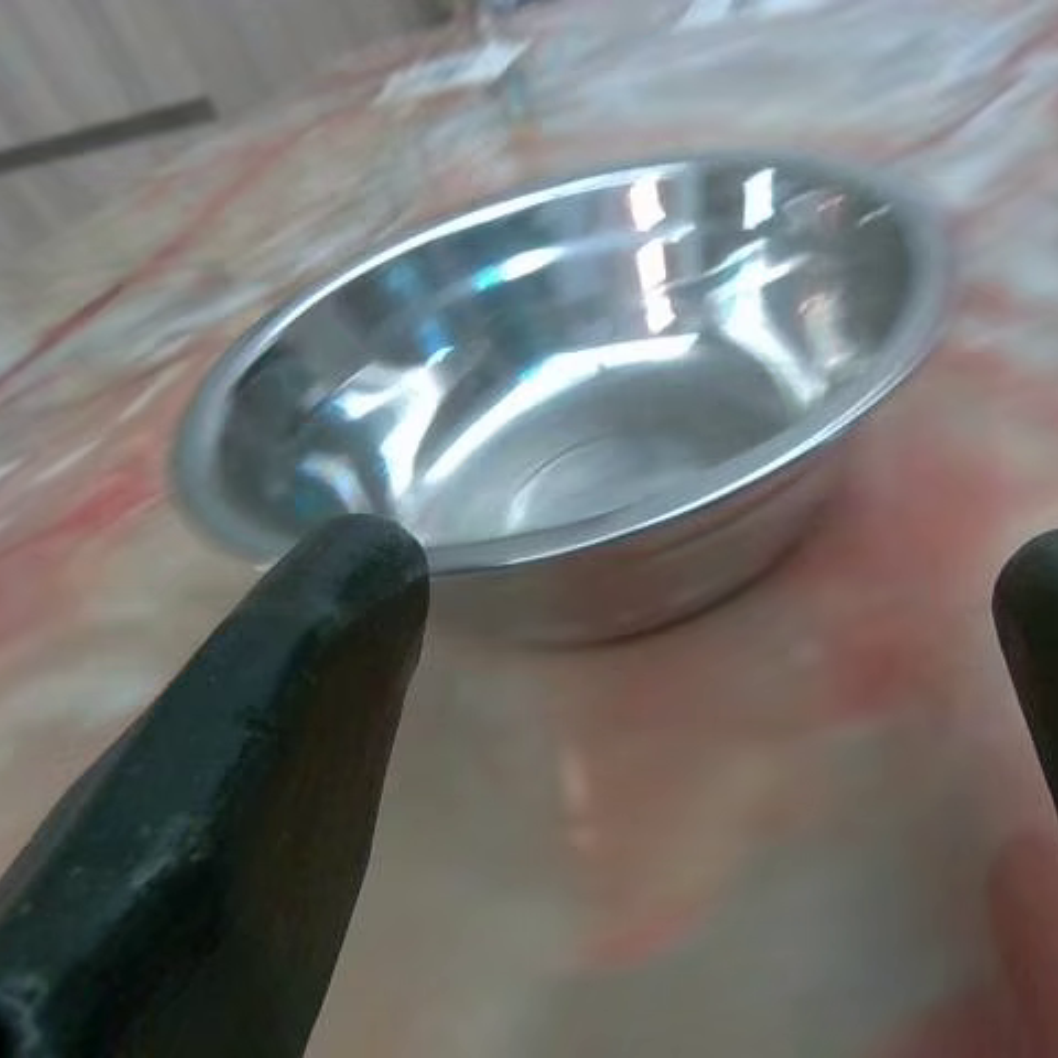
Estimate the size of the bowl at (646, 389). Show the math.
Actual size ~ 12.7 cm
Opposite edges: (220, 541), (945, 284)
Apparent size = sqrt((945 - 220)**2 + (541 - 284)**2) = 769 px
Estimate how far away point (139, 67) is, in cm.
86.1
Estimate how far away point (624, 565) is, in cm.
12.9
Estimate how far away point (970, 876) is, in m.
0.105
